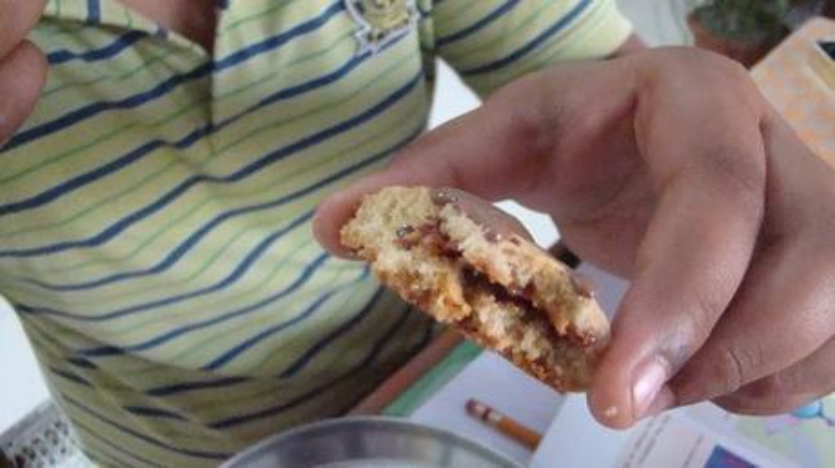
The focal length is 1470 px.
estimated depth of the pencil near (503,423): 63.4 centimeters
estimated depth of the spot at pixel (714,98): 54.9 centimeters
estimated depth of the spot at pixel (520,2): 69.0 centimeters
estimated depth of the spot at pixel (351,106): 67.1 centimeters
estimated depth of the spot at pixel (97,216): 63.1 centimeters
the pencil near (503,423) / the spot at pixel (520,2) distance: 19.9 centimeters
